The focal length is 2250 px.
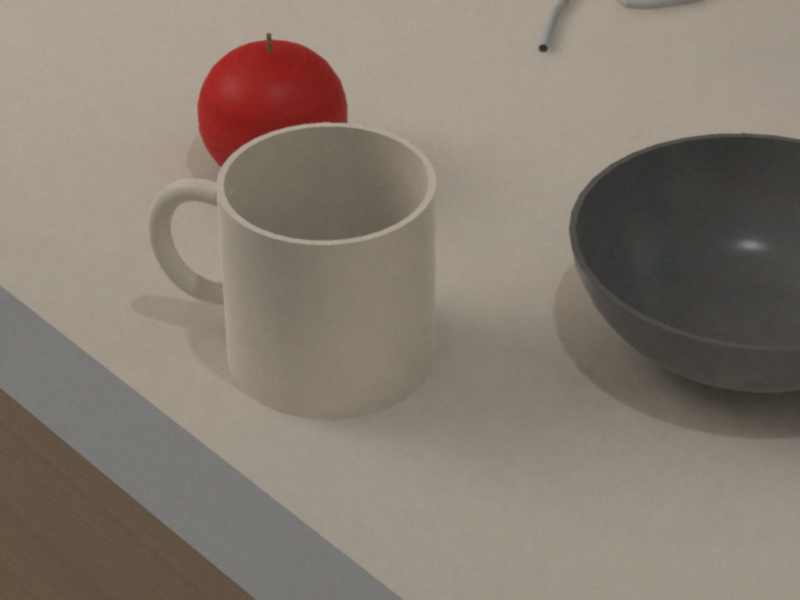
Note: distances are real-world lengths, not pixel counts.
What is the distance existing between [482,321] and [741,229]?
13.0 cm

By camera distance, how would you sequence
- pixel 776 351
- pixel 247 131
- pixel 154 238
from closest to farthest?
pixel 776 351, pixel 154 238, pixel 247 131

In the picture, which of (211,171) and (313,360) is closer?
(313,360)

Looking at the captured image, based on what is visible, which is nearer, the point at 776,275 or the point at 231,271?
the point at 231,271

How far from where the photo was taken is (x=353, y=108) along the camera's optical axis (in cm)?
115.0

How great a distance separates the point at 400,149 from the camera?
959mm

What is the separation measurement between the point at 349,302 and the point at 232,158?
8.5 centimetres

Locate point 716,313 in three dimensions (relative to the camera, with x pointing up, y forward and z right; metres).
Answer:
(-0.006, 1.002, 0.141)

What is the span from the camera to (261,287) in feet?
3.02

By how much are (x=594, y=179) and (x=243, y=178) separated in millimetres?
159

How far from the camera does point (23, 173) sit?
110.3 cm

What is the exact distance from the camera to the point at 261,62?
1.06m

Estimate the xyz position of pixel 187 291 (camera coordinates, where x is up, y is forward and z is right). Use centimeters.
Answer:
(0.4, 98.5, -9.3)

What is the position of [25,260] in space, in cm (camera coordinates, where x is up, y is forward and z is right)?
(1.8, 104.5, -17.4)

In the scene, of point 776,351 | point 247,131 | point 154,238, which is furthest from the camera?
point 247,131

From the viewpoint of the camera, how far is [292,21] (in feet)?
4.01

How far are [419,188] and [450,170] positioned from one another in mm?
149

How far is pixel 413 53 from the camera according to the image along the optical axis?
1193mm

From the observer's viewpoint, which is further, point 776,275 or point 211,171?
point 211,171

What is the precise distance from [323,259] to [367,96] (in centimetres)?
27.3

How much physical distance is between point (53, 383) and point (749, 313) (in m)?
0.58

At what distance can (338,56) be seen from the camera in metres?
1.19

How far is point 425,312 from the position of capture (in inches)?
37.36
